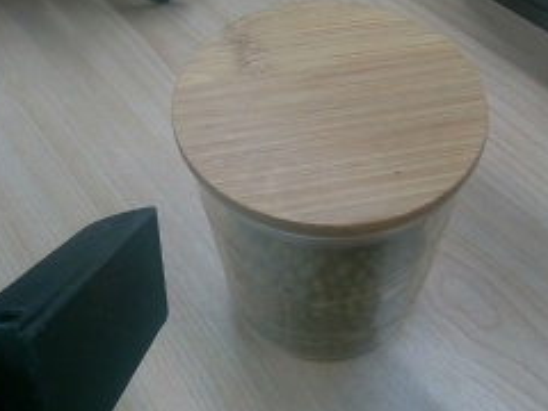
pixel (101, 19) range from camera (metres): 0.234
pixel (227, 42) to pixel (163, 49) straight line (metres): 0.119
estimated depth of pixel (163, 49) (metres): 0.220
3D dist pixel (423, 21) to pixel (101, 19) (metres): 0.150
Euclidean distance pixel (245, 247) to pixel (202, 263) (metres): 0.071
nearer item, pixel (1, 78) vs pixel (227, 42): pixel (227, 42)
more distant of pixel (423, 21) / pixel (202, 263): pixel (423, 21)
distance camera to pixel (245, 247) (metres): 0.102
